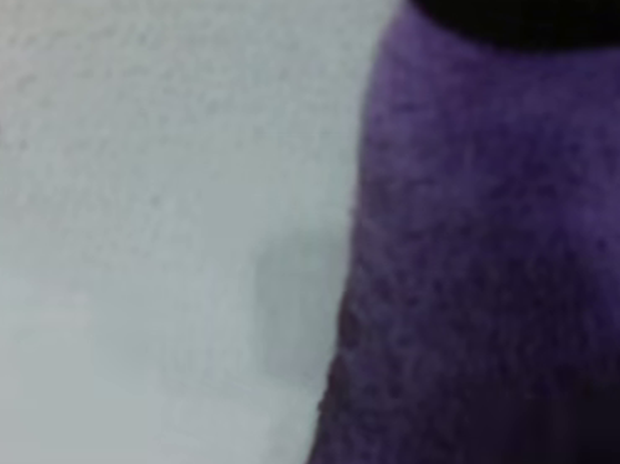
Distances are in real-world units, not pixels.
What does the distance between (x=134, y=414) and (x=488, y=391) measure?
0.064m

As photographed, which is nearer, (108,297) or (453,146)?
(453,146)

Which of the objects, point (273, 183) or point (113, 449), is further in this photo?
point (113, 449)

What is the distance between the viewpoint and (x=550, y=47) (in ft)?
0.348

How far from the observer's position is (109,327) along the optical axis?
15.5 centimetres

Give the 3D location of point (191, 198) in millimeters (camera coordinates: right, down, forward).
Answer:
(-16, -5, 141)

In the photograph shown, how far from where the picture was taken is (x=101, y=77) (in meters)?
0.135

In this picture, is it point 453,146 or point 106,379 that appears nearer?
point 453,146

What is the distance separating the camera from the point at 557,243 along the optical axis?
115 millimetres

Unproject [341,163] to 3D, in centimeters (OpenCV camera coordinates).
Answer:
(0.4, -0.9, 13.4)

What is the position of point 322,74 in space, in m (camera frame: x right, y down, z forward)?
(0.002, -0.020, 0.129)

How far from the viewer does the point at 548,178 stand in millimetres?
112

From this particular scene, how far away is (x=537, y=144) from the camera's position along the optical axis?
11.1 cm

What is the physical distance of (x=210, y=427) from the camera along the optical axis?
161 millimetres

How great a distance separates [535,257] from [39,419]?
0.091 metres

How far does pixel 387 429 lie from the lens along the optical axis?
12.6cm

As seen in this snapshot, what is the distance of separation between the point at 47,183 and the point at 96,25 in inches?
1.00

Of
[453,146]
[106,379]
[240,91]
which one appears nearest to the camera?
[453,146]

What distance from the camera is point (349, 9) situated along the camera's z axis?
12.5cm

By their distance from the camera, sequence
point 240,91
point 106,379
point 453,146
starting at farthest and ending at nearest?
point 106,379, point 240,91, point 453,146

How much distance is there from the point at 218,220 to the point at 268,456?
1.68 inches
